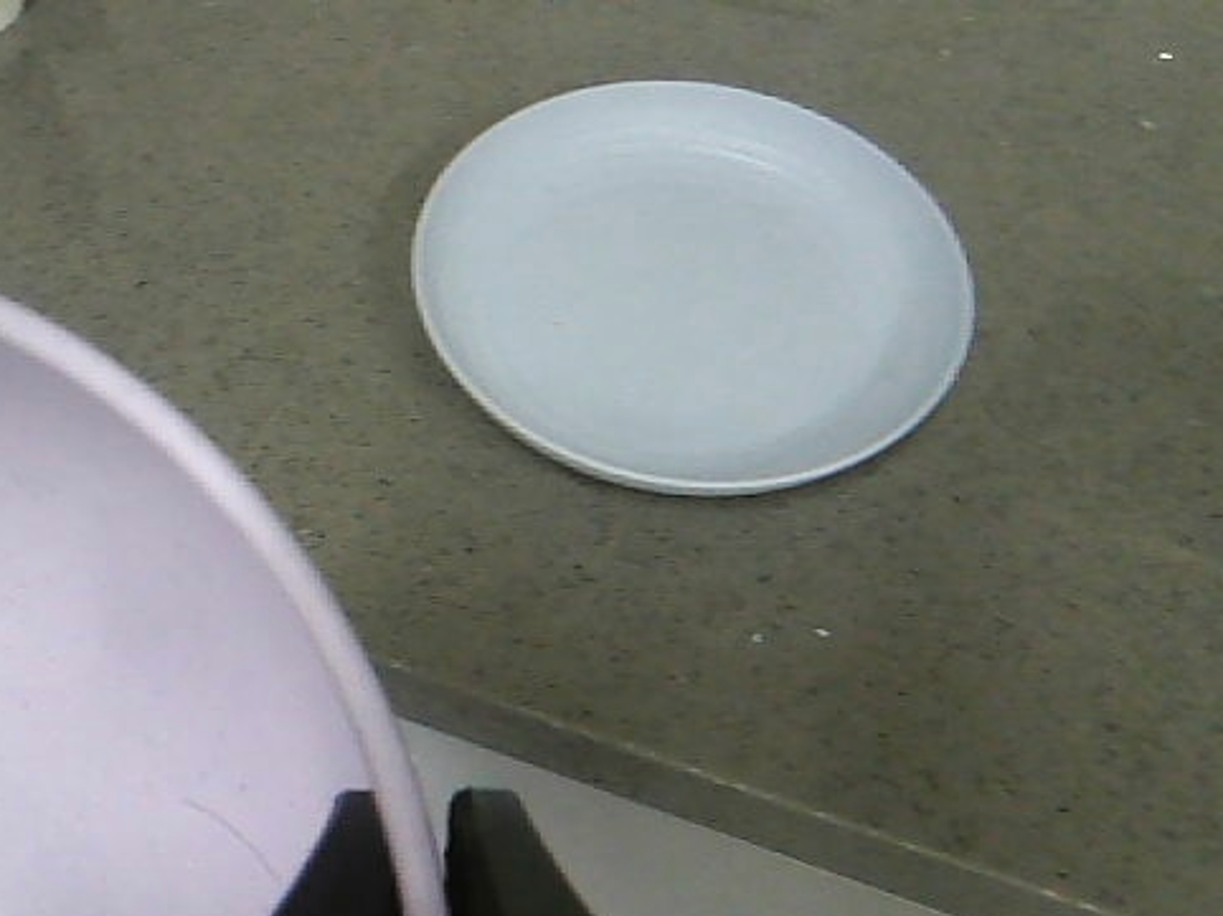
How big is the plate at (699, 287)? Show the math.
Physical span ≈ 22.9 cm
Opposite edges: (414, 287), (973, 287)
Span in the image = 973 - 414 = 559 px
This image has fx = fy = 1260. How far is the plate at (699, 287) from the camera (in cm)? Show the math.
Distance = focal length · physical span / span in the image = 1260 · 22.9 / 559 = 51.6 cm
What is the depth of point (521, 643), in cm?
45.1
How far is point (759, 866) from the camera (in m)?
0.443
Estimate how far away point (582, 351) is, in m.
0.517
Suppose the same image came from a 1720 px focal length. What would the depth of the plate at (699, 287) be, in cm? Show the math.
Distance = focal length · physical span / span in the image = 1720 · 22.9 / 559 = 70.5 cm
